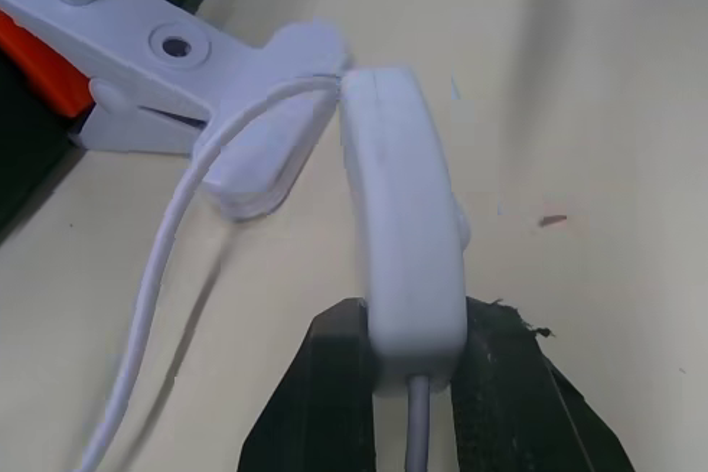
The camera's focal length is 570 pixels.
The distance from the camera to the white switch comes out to 0.083 m.
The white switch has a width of 0.016 m.
